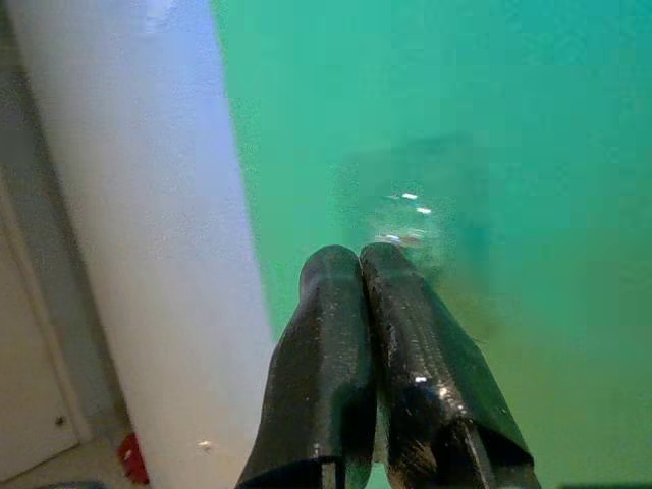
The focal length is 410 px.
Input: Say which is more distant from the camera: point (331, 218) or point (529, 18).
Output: Point (331, 218).
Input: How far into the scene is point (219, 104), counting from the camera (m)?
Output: 0.199 m.
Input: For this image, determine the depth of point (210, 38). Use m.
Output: 0.191 m.
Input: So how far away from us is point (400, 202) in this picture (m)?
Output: 0.118 m.
